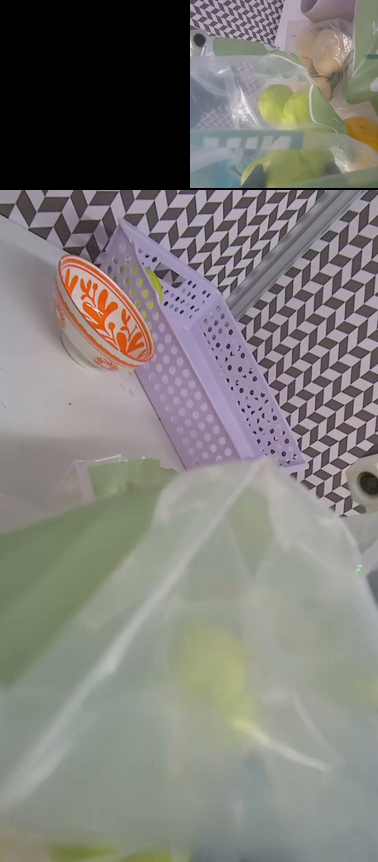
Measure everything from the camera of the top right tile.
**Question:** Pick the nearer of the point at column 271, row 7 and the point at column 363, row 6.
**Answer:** The point at column 363, row 6

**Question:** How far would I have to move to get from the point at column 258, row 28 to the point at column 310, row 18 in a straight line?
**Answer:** Roughly 41.4 cm

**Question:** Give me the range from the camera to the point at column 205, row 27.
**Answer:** Roughly 52.3 cm

